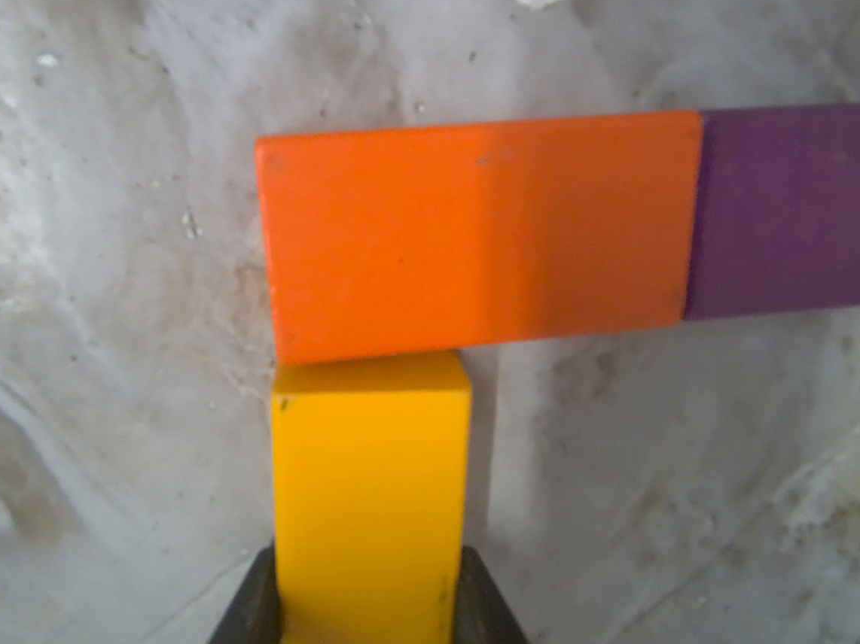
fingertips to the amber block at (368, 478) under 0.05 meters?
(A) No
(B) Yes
(B)

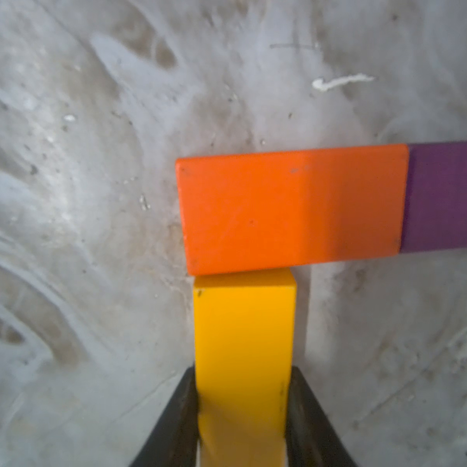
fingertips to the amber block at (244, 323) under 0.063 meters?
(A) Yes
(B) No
(A)

